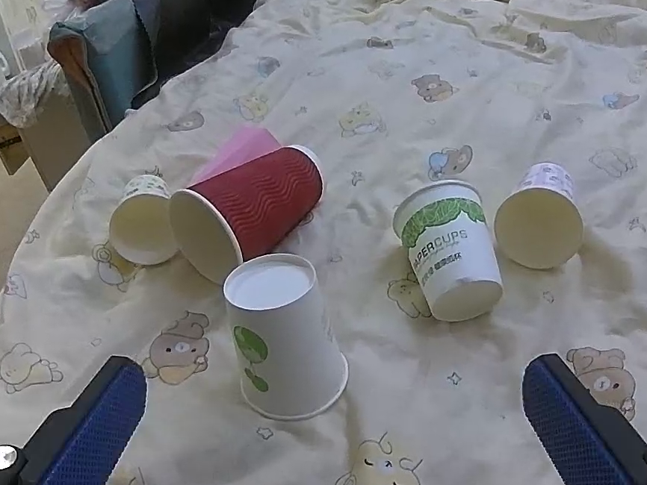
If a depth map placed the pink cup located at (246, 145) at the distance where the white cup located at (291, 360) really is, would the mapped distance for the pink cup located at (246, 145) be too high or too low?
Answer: Too low
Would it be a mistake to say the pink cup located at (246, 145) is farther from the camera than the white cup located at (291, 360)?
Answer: No
